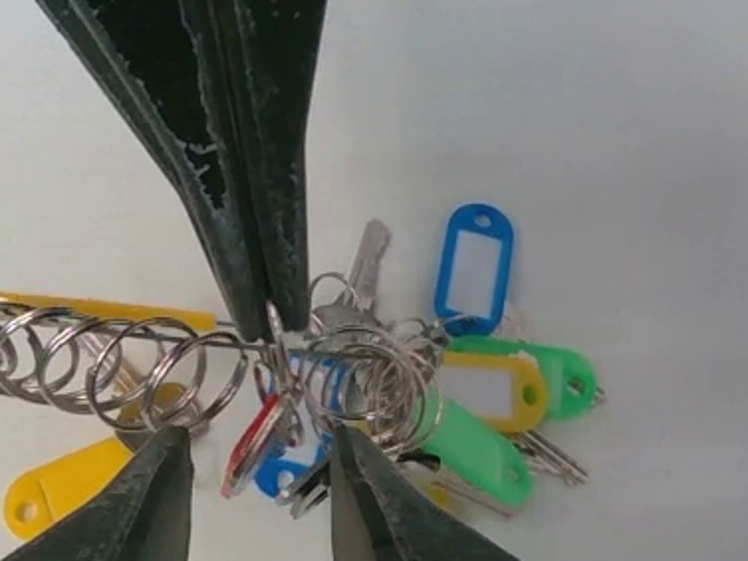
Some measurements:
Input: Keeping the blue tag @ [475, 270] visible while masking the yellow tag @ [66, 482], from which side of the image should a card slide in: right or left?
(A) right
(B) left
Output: (B)
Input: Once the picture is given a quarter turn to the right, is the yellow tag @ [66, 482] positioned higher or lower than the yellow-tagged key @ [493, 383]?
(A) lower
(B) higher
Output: (B)
